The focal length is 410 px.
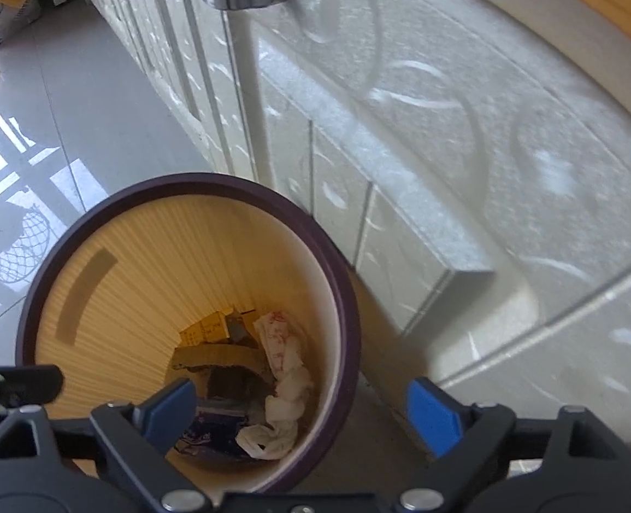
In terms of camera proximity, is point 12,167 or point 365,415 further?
point 12,167

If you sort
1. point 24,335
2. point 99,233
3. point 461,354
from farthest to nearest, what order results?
point 99,233
point 24,335
point 461,354

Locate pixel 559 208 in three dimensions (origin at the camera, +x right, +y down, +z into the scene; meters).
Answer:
(0.064, -0.013, 0.092)

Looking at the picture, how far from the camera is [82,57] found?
0.792m

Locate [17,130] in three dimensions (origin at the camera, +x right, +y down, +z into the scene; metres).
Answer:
(-0.664, -0.296, 0.700)

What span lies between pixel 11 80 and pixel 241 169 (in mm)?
939

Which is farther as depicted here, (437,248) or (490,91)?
(437,248)

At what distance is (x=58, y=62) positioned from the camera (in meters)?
0.798

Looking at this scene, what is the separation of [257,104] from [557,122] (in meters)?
0.209

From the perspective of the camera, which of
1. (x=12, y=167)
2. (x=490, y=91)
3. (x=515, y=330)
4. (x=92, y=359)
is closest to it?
(x=490, y=91)

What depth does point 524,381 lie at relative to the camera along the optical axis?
14.9cm

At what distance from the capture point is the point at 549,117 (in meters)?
0.079

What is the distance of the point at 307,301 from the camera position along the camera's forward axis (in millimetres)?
343

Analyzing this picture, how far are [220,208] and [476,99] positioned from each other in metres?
0.242

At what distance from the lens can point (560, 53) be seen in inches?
2.60

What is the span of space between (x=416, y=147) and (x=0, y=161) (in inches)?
35.38

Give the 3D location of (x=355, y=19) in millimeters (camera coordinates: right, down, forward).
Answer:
(14, -79, 119)

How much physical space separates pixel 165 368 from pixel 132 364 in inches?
2.94

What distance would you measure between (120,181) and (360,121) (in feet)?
1.891

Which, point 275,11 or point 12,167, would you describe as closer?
point 275,11

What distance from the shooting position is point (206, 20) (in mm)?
233

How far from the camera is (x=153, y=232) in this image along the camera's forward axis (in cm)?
32.5

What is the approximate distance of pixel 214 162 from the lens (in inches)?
19.21
